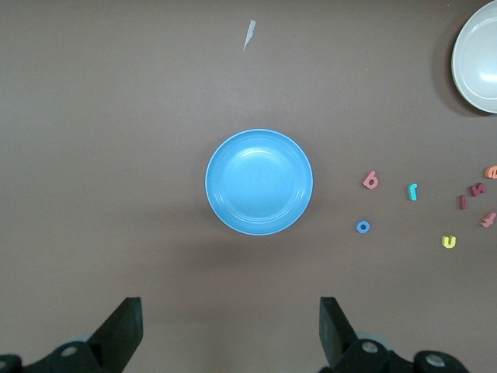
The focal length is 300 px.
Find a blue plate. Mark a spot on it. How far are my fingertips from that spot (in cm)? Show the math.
Where the fingertips would meet: at (232, 303), depth ≈ 16.4 cm
Blue plate: at (259, 172), depth ≈ 56.9 cm
Forward = object depth − fingertip depth = 56.9 − 16.4 = 40.5 cm
Right of the fingertips ≈ 2.7 cm
Down from the fingertips ≈ -9.4 cm
Total distance = √(forward² + right² + down²) = √(40.5² + 2.7² + (-9.4)²) = 41.7 cm
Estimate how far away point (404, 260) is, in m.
0.612
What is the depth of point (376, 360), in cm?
9.7
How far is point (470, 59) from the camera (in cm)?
54.6
